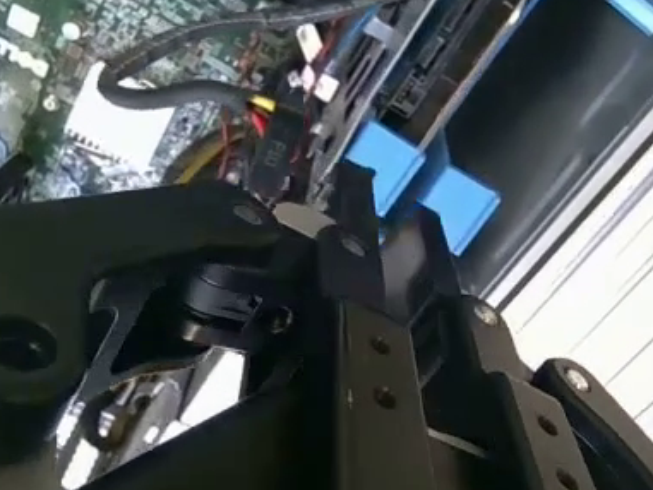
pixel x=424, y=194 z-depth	0.224 metres
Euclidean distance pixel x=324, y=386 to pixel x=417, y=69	0.143 metres
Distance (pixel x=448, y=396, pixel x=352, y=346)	0.029 metres
